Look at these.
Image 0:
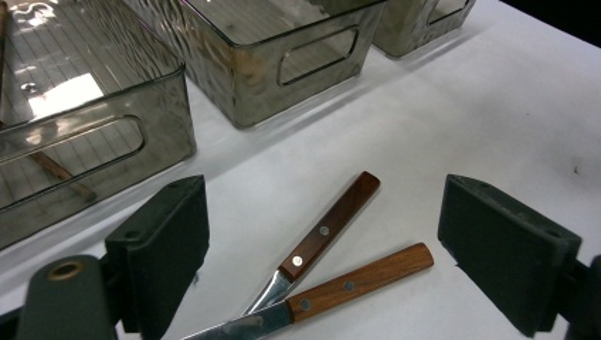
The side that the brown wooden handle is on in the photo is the right.
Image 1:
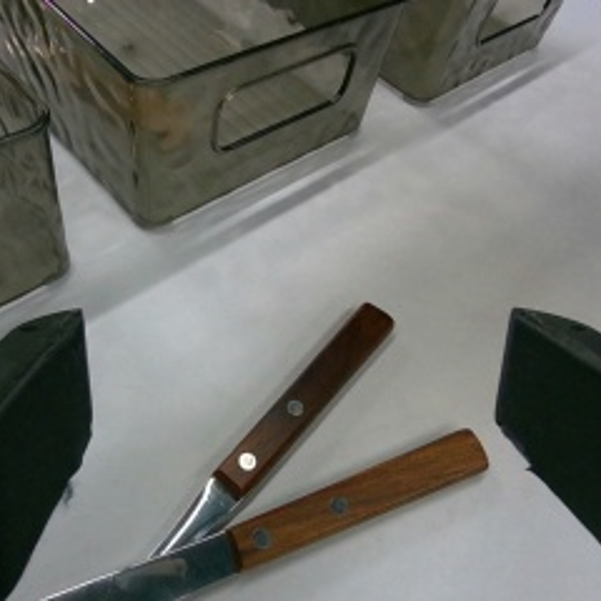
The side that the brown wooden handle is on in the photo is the right.
